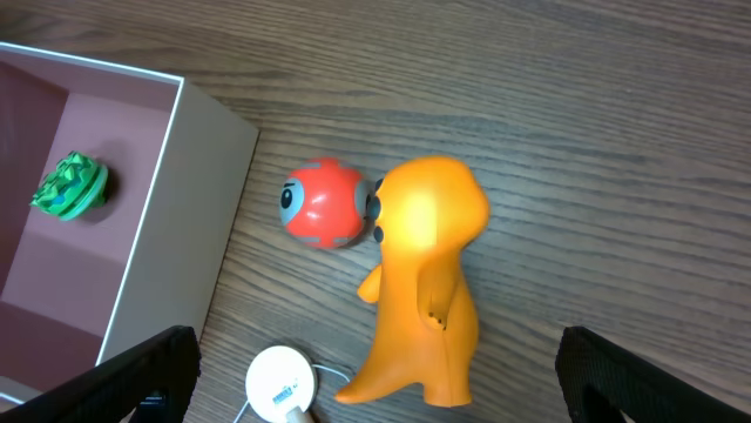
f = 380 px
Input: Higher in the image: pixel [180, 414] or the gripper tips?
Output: In the image, the gripper tips appear higher than pixel [180, 414].
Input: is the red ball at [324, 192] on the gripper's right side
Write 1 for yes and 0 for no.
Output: 0
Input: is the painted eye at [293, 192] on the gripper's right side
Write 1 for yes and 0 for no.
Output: 0
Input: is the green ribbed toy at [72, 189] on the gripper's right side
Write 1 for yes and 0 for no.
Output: 0
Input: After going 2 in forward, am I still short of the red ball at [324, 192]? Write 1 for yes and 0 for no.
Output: 1
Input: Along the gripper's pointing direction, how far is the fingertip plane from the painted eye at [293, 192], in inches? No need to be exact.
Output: Close to 5 in.
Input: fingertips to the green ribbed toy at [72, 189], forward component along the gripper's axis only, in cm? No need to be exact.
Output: About 18 cm along the axis.
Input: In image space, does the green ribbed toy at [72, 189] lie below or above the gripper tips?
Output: The green ribbed toy at [72, 189] appears above the gripper tips in the image.
